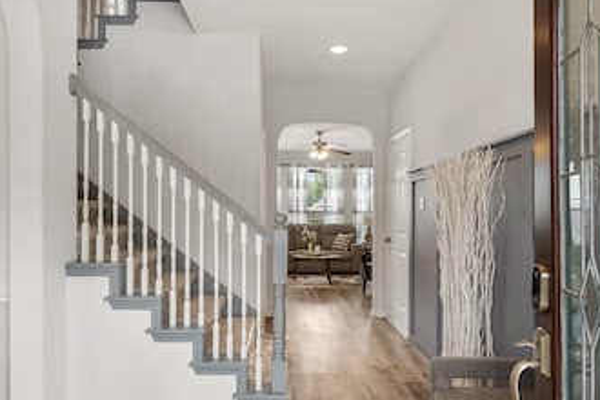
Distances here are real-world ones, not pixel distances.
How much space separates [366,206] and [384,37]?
8137 millimetres

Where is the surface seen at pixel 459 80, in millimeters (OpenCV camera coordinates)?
(1118, -842, 4116)

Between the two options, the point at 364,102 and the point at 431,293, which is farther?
the point at 364,102

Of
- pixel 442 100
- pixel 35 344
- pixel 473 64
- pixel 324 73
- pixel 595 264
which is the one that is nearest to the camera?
pixel 595 264

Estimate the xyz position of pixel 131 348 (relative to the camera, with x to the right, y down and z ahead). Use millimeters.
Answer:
(-971, 852, 3245)

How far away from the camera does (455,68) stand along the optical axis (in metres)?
4.19

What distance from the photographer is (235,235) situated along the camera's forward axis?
4832mm

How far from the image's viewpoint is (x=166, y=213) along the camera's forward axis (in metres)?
4.37

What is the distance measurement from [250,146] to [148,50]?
1.17 metres

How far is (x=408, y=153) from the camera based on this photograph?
5708 millimetres

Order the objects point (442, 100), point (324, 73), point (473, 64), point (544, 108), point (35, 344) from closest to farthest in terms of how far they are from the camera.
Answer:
point (544, 108)
point (35, 344)
point (473, 64)
point (442, 100)
point (324, 73)

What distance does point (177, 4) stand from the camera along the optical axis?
4734 mm

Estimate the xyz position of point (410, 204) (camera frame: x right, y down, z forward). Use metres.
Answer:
(1.06, 0.04, 5.60)

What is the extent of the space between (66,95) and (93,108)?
0.84 ft

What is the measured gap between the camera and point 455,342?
3348 mm

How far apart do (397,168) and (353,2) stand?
2.61 metres

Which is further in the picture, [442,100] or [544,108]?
[442,100]

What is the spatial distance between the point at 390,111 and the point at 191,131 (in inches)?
104

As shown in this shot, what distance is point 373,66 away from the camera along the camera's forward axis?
5.65m

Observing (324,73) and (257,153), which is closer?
(257,153)

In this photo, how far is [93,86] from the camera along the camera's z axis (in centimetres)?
473

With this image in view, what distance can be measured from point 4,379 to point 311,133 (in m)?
8.38

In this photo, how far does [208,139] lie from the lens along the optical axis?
15.9 ft
